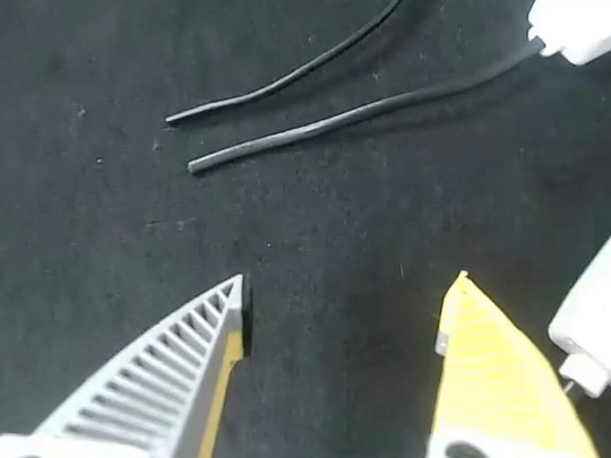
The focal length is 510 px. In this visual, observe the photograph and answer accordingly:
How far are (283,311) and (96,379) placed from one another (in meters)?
0.092

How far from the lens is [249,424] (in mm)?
169

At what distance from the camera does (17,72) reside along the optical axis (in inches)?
8.15

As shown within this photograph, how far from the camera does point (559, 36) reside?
0.591 ft

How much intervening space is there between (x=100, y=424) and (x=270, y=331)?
0.097m

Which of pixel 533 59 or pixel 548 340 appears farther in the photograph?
pixel 533 59

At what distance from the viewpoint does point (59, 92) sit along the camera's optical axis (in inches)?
8.00

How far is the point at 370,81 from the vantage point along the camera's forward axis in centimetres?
19.5

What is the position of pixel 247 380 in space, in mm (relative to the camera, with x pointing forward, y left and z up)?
(172, 19, -50)

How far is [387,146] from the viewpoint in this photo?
188 millimetres

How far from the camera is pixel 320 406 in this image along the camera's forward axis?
0.169 m

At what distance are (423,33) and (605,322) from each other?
118 millimetres

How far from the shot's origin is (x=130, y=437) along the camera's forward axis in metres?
0.080

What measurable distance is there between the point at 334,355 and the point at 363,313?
17 mm

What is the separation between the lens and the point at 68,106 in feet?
0.660

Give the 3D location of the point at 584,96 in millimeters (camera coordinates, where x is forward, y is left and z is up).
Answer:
(188, -99, 47)

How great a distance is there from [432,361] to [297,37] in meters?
0.130

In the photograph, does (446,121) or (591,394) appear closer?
(591,394)

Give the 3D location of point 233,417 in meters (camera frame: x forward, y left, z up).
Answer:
(0.170, 0.024, -0.062)

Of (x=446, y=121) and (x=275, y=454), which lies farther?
(x=446, y=121)

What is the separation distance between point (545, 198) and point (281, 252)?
92mm
